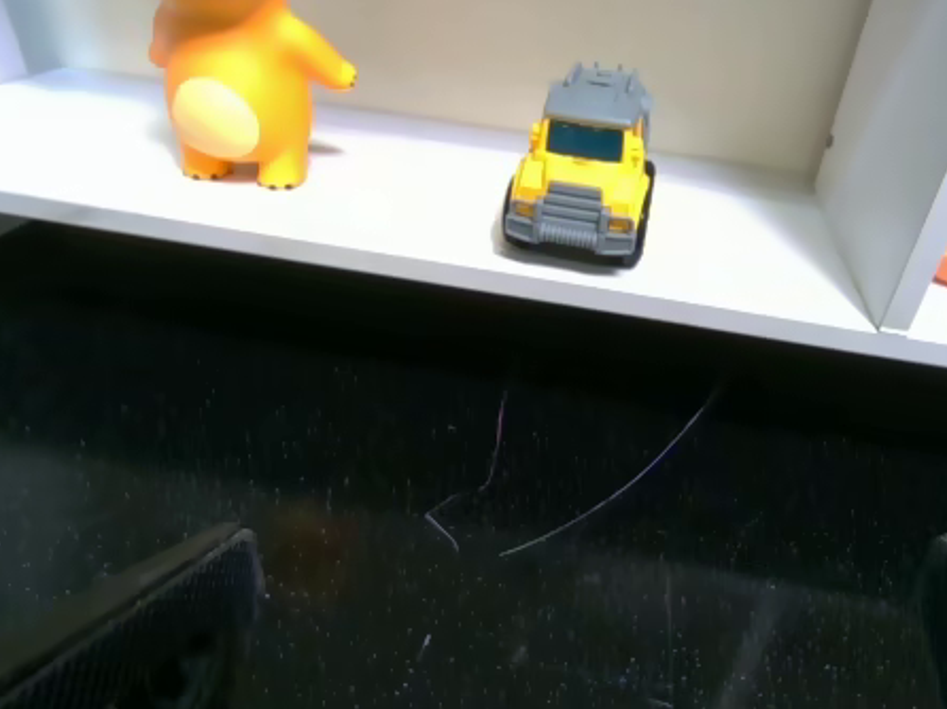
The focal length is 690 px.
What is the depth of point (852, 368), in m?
0.430
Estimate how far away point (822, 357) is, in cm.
43.5
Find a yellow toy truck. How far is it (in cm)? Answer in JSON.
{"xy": [578, 194], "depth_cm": 28.0}
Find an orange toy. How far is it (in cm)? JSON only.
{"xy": [238, 54], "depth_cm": 30.6}
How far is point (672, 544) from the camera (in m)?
0.301
